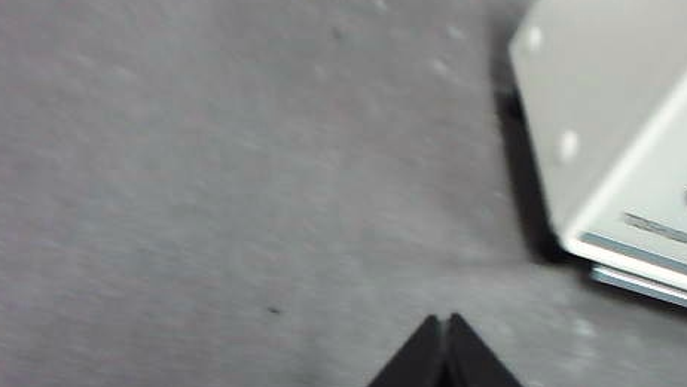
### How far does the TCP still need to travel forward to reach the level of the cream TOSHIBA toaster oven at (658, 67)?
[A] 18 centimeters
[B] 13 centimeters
A

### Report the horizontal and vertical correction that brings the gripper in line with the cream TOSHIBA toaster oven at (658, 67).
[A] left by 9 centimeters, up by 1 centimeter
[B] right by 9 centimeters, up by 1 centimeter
B

